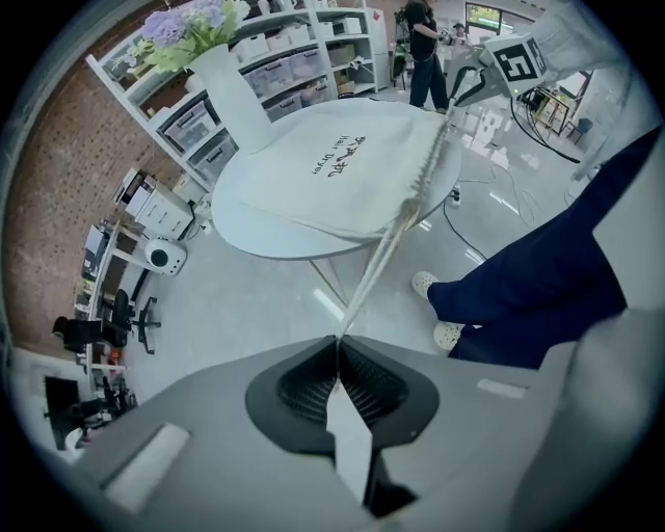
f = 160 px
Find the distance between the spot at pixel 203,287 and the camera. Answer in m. 1.05 meters.
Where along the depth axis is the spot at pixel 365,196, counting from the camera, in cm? 16 centimeters.
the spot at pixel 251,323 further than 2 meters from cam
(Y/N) N.
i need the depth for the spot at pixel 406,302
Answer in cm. 73 centimeters.
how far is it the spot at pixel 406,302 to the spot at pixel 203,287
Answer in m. 1.47 meters.
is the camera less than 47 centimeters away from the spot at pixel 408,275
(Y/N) N.
